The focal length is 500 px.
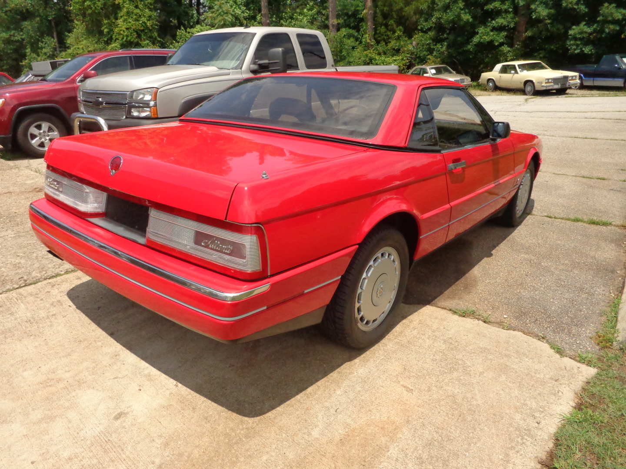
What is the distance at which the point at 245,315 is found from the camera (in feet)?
7.04

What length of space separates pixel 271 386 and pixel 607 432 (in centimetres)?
166

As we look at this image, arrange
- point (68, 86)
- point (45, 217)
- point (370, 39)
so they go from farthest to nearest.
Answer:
point (370, 39)
point (68, 86)
point (45, 217)

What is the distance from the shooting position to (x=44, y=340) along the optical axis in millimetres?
3031

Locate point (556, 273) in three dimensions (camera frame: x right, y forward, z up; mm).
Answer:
(2007, 4109, -321)

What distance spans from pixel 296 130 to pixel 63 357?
1.93 metres

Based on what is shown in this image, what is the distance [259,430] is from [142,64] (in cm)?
873

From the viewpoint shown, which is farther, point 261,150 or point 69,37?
point 69,37

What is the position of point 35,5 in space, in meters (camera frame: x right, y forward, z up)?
(-21.30, 38.22, 17.59)

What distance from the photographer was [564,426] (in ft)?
7.92

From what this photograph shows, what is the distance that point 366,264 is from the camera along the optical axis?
276cm

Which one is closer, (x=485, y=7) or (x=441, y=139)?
(x=441, y=139)

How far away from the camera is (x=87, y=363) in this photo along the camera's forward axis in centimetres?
283

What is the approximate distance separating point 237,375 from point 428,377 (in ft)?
3.50

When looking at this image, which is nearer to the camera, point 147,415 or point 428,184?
point 147,415

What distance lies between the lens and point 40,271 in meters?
3.92

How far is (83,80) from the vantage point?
8.73 meters

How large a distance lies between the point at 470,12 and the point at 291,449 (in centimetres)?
3062

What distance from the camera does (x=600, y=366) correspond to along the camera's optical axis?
286 centimetres

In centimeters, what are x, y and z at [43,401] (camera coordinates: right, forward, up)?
(-137, 253, -85)

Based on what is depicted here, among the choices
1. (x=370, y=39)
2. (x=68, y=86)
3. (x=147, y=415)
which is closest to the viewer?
(x=147, y=415)

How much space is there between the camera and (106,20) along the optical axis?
25.1 m

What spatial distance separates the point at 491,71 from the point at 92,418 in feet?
96.0
